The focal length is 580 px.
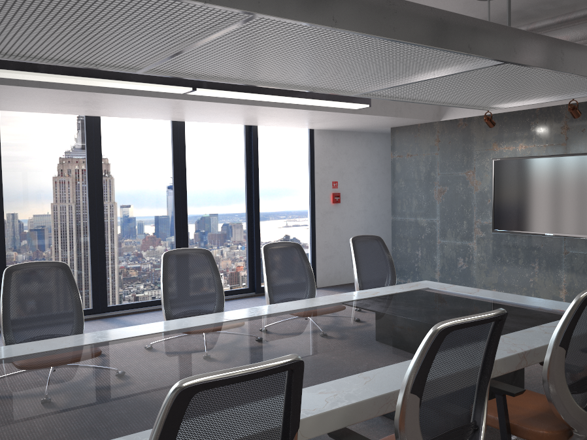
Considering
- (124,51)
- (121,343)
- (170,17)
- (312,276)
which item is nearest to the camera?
(170,17)

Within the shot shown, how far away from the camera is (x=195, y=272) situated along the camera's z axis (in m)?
4.42

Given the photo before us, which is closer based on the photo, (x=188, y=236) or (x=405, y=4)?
(x=405, y=4)

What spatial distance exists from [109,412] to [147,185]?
580 cm

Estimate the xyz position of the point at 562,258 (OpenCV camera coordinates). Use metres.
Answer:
(3.18, 0.46, 6.78)

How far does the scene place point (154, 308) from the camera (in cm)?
786

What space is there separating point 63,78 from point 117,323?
3.68 m

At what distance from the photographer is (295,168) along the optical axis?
359 inches

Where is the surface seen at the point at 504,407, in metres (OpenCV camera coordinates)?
(1.02, 0.90, 2.77)

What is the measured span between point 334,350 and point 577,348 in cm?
120

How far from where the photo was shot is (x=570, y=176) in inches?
257

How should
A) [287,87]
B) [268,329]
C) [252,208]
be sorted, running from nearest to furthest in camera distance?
1. [268,329]
2. [287,87]
3. [252,208]

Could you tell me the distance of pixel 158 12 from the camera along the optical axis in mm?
2306

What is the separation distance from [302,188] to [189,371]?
6.58 meters

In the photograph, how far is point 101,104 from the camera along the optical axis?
6209 mm

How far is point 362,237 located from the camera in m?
5.41

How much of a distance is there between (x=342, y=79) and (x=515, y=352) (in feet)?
6.45

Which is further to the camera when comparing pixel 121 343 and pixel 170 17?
pixel 121 343

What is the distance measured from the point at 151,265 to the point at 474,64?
5.64 meters

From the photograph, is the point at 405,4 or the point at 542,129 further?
the point at 542,129

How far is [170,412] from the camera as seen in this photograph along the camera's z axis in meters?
1.44

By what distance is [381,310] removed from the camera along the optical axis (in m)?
4.07

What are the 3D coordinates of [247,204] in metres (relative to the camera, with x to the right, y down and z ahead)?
(-0.69, -0.23, 8.70)
